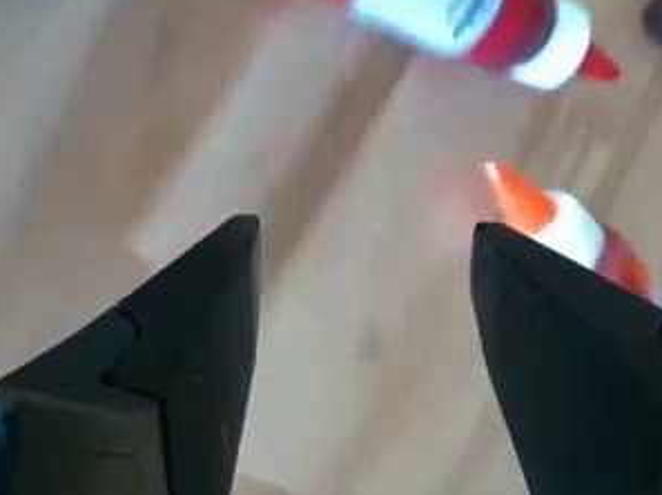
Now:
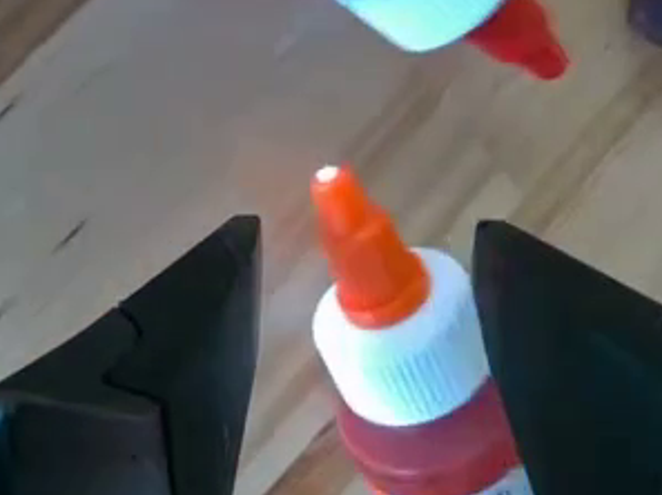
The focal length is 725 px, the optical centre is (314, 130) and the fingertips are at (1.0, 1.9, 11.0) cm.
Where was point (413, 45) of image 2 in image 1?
[545, 87]
